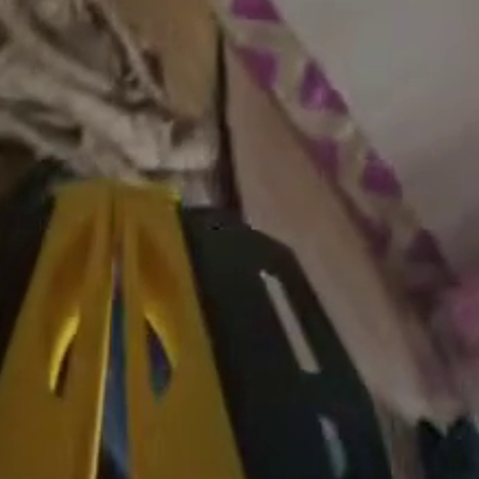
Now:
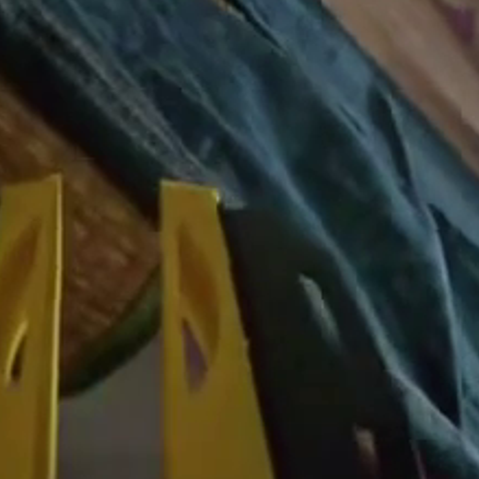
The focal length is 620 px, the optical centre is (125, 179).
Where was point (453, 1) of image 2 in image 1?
[371, 213]
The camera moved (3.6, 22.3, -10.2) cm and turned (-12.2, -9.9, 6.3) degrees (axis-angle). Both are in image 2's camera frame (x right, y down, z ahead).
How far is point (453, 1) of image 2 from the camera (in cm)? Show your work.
Same point in image 1: (371, 213)
Lens distortion: too large to triangulate
Estimated depth ≈ 211.8 cm
